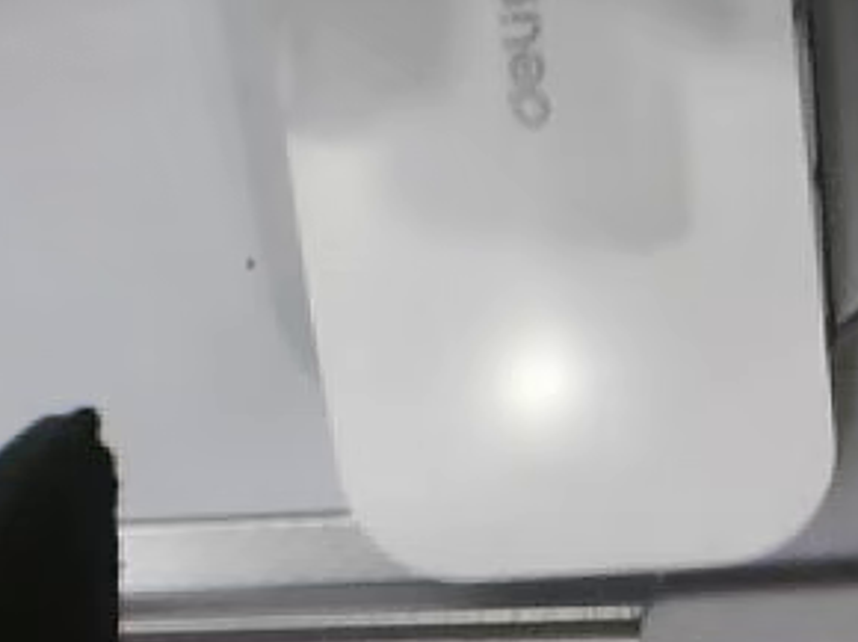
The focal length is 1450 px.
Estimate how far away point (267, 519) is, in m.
0.213
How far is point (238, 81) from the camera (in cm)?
20.6
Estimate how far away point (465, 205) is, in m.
0.170
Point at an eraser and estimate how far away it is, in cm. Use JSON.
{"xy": [542, 134], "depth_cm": 16.8}
